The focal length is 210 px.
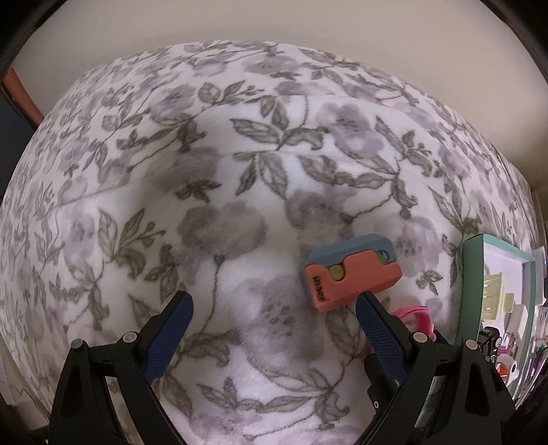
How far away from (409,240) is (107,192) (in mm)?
288

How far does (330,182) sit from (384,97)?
177mm

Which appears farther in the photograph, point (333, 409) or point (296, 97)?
point (296, 97)

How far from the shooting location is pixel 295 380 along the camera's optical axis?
0.413ft

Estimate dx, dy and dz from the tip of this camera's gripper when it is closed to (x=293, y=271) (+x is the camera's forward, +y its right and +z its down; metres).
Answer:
(0.017, 0.015, -0.009)

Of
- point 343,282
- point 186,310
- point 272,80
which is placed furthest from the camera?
point 272,80

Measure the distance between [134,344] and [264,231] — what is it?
0.376 ft

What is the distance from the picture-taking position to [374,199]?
0.16m

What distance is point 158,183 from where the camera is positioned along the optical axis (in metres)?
0.16

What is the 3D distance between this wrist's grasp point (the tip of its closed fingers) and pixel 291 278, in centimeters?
2.1

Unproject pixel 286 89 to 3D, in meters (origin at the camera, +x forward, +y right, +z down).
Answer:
(0.199, 0.015, -0.168)

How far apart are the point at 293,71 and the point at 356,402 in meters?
0.36

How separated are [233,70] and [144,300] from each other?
0.28 meters

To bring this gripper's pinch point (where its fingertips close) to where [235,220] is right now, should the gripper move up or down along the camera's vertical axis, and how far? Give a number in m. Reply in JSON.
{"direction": "up", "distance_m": 0.046}

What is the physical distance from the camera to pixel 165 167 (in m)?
0.17

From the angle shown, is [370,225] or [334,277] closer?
[334,277]

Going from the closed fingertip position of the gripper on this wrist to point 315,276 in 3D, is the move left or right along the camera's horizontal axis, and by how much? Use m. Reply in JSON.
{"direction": "right", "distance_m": 0.027}

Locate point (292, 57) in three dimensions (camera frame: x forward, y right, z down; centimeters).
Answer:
(22.3, 2.8, -25.8)

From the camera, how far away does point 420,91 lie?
224 mm

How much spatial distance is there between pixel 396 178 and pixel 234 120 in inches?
6.57

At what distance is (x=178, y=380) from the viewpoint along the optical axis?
121 mm

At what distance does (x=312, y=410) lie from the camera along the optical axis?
0.12m

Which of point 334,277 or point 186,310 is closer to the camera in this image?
point 186,310

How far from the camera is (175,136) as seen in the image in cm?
17.8

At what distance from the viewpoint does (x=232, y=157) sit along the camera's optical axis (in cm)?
16.8

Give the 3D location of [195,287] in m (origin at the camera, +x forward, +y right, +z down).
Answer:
(0.142, -0.057, 0.038)

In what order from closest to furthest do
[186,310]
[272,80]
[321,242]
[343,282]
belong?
[186,310] < [343,282] < [321,242] < [272,80]
